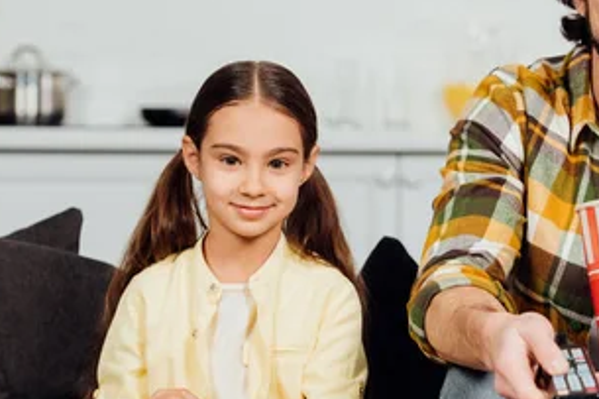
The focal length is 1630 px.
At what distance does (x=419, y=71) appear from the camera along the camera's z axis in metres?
4.63

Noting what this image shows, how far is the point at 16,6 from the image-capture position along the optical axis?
464 centimetres

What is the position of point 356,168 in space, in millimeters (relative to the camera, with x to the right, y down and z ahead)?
(143, -79, 4071)

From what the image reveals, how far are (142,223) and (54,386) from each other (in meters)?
0.26

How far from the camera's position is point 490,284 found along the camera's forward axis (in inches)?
72.7

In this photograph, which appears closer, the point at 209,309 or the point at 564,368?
the point at 564,368

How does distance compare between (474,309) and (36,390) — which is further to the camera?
(36,390)

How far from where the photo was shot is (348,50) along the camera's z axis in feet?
15.2

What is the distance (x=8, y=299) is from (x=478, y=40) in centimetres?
254

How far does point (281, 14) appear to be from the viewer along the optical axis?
463 centimetres

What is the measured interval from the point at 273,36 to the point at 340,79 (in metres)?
0.24

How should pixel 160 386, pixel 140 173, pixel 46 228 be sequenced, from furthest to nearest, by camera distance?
pixel 140 173 > pixel 46 228 > pixel 160 386

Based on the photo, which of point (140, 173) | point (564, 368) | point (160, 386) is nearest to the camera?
point (564, 368)

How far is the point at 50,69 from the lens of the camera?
442 cm

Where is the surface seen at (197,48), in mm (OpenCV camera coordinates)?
(-290, -430, 4632)

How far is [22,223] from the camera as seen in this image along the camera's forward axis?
411 centimetres

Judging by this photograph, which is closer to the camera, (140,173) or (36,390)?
(36,390)

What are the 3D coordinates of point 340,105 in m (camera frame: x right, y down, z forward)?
(0.11, -0.26, 4.50)

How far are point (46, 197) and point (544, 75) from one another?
2233 mm

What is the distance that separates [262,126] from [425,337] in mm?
402

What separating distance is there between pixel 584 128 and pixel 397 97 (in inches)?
99.7

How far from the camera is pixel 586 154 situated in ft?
6.59

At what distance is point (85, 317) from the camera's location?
7.59 ft
